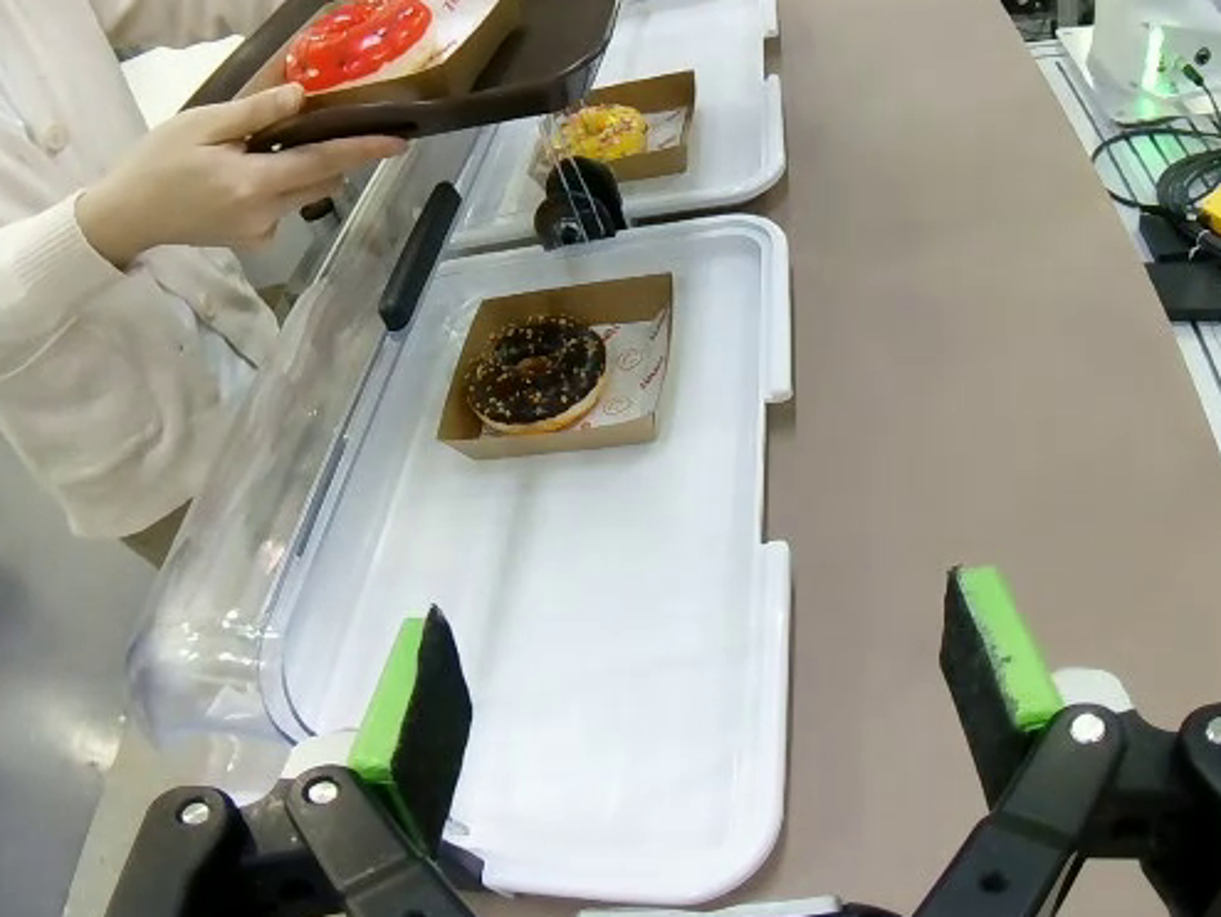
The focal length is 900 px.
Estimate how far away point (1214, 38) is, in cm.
81.2
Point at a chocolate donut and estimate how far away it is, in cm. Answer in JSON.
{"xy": [535, 379], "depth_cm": 55.8}
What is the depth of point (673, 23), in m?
0.944
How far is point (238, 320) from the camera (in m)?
0.763
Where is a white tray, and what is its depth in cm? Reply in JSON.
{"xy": [710, 25], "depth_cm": 91.4}
